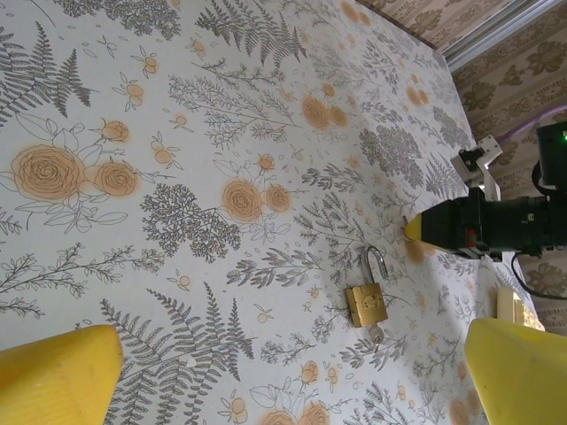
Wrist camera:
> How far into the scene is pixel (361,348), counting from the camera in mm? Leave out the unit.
344
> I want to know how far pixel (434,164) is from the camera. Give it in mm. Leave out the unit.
576
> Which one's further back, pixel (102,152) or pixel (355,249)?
pixel (355,249)
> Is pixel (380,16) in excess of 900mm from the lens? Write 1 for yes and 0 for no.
0
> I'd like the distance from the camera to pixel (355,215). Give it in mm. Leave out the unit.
405
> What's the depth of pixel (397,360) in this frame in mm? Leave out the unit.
369
